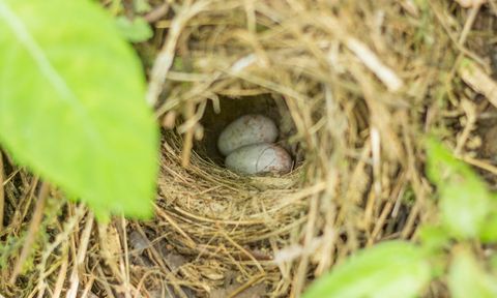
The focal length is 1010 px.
the egg clutch at x=253, y=146 width, estimated	2.4 cm
the speckled egg at x=259, y=159 tip-to-tip length	2.0 cm
the speckled egg at x=259, y=159 camera distance	30.6 cm
distance the egg clutch at x=253, y=146 to the nest cup at x=231, y=196	3.9 cm
